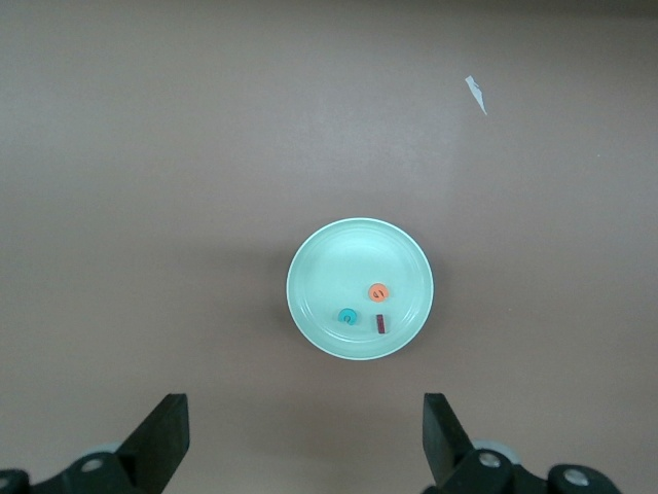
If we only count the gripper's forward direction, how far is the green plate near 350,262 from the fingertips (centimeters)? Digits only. 38.8
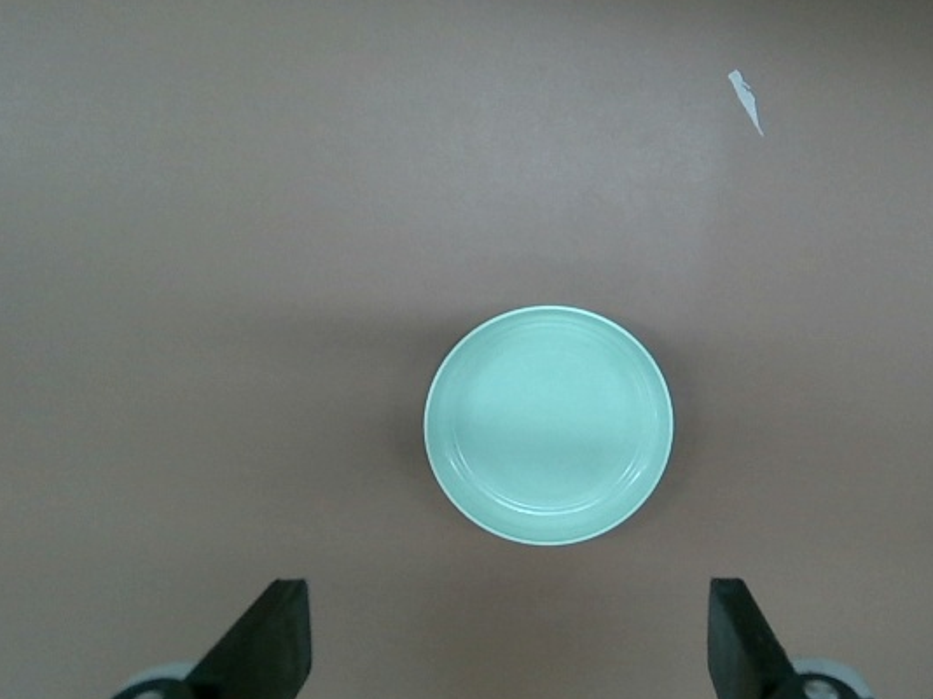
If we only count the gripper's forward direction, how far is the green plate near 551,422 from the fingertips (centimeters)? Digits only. 38.8
